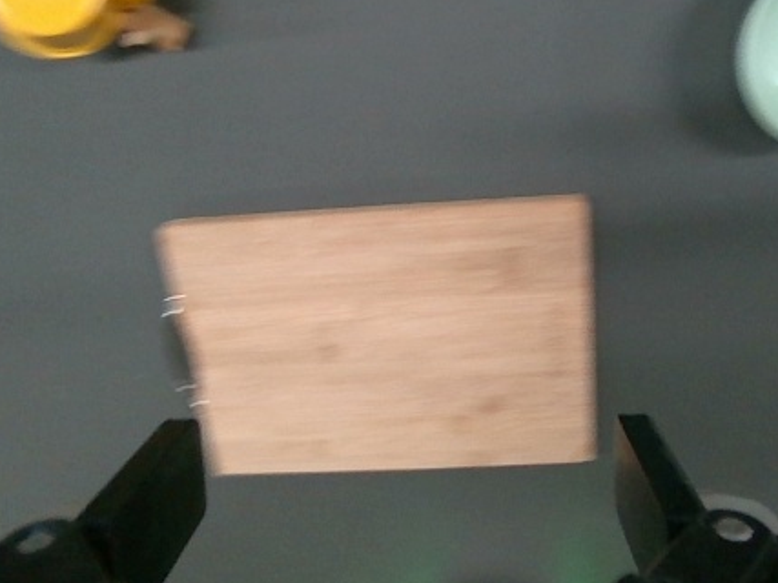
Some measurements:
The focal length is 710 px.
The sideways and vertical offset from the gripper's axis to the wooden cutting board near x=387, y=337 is 1.8 in left and 3.6 in down.
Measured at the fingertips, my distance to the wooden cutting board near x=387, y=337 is 16.5 in.
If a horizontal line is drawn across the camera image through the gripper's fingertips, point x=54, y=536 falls below it.
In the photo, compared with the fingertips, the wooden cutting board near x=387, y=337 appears higher.
